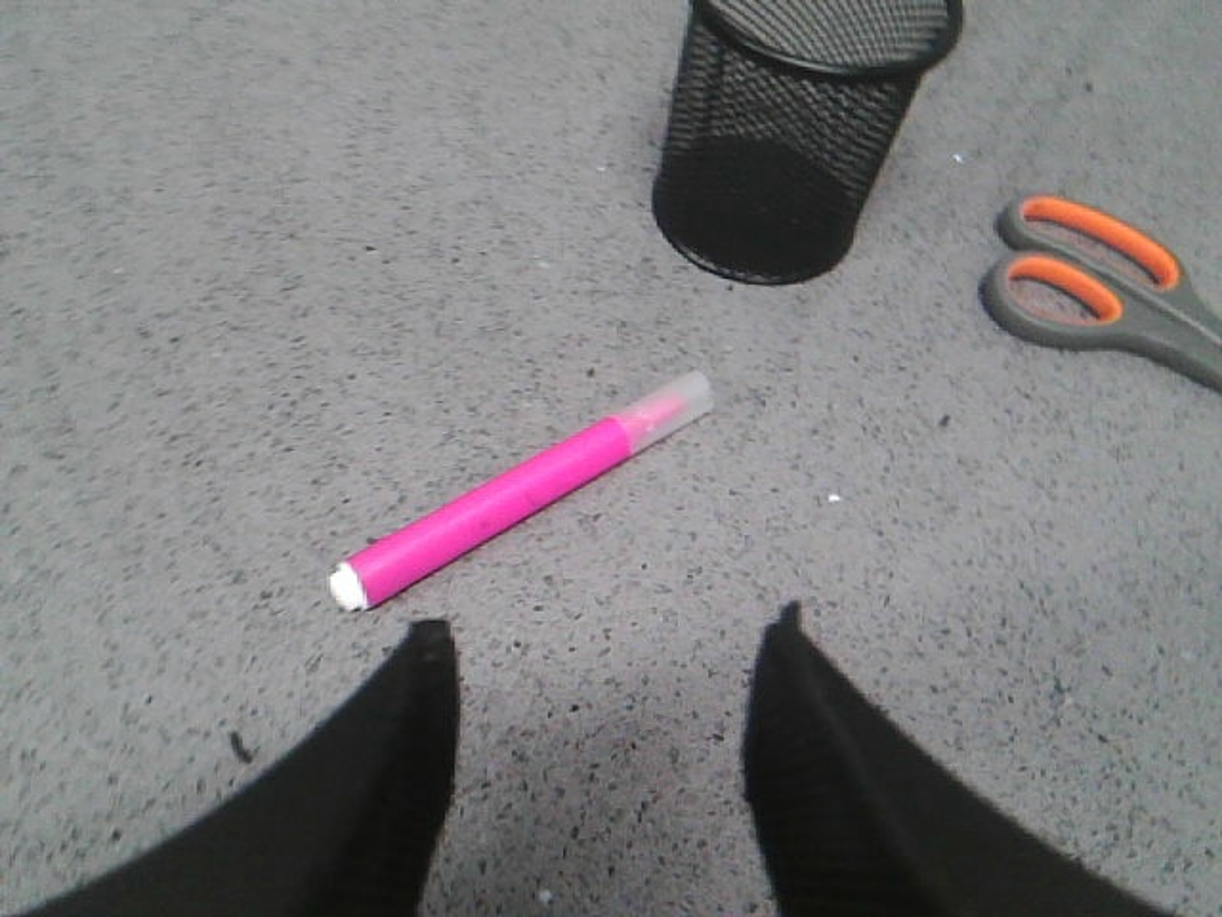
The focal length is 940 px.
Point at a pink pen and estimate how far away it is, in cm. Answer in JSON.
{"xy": [396, 562], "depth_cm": 26.5}
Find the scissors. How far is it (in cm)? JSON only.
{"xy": [1152, 316], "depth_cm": 35.2}
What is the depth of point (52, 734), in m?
0.24
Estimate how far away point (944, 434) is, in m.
0.33
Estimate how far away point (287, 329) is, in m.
0.32
